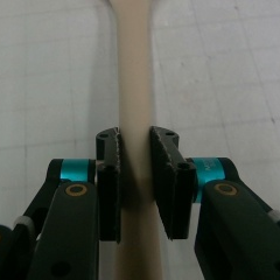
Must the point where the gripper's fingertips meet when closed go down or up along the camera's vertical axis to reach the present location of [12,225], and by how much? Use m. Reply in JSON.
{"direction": "down", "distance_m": 0.031}

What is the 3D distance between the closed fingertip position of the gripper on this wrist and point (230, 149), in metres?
0.047

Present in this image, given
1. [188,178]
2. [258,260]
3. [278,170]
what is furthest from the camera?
[278,170]

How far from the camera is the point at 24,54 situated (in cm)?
13.0

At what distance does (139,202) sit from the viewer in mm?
87

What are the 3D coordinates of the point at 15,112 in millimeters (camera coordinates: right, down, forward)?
(-62, -14, 120)

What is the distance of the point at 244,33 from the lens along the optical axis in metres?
0.141

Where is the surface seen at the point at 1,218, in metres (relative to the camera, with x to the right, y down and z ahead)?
(-0.061, 0.035, 0.105)

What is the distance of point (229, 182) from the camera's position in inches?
2.77

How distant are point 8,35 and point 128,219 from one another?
0.394 ft

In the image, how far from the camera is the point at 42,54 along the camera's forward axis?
0.131m

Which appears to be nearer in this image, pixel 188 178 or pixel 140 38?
pixel 188 178

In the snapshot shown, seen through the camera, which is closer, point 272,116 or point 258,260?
point 258,260

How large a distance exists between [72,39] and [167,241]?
11.1 cm

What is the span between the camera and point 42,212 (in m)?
0.059

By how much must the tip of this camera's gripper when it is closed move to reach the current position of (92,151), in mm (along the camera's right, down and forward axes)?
(-17, -1, 4)

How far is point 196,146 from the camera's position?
0.121 m

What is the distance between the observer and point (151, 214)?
0.089m

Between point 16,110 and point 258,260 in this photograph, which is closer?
point 258,260

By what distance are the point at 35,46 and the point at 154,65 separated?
65 mm

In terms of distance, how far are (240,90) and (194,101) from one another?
2.4 cm

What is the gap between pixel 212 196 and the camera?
6.4 centimetres

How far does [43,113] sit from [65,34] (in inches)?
1.88

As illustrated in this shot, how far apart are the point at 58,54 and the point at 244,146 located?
4.07 inches

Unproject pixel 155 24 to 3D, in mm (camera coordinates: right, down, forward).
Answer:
(8, -63, 140)

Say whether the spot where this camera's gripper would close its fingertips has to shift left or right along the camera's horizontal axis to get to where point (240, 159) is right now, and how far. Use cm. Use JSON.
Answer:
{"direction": "right", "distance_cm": 5.0}

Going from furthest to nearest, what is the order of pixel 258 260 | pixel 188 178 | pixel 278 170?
pixel 278 170, pixel 188 178, pixel 258 260
